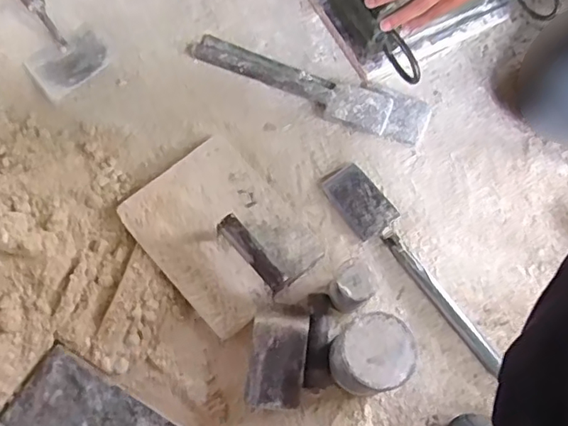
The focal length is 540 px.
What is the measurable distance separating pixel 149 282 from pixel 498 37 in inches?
22.96

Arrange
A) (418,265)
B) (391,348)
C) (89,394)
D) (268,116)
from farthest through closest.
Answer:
(268,116) → (418,265) → (89,394) → (391,348)

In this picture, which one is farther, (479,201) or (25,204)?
(479,201)

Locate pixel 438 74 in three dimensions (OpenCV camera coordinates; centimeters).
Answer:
(21.2, -18.9, 73.6)

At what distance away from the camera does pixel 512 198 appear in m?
0.682

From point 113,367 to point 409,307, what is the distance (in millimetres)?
345

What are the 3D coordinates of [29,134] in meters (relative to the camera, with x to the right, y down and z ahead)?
(-0.326, -0.101, 0.689)

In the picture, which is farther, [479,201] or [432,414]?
[479,201]

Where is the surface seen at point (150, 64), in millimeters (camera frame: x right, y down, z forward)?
(-184, -205, 739)

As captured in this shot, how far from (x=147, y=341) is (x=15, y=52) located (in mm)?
433

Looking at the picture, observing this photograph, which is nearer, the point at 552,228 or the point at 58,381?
the point at 58,381

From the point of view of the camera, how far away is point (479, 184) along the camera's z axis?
2.257ft

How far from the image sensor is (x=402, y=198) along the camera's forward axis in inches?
26.63

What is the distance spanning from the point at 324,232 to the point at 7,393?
39.5cm

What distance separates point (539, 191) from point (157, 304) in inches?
19.44

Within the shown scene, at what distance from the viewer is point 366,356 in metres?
0.517

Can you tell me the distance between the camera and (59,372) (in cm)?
58.2

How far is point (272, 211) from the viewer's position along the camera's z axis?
665 mm

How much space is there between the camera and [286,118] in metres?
0.713

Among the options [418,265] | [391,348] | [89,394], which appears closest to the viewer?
[391,348]

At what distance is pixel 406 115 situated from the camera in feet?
2.300

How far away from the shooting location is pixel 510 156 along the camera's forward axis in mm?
701

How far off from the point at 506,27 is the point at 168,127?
499 millimetres
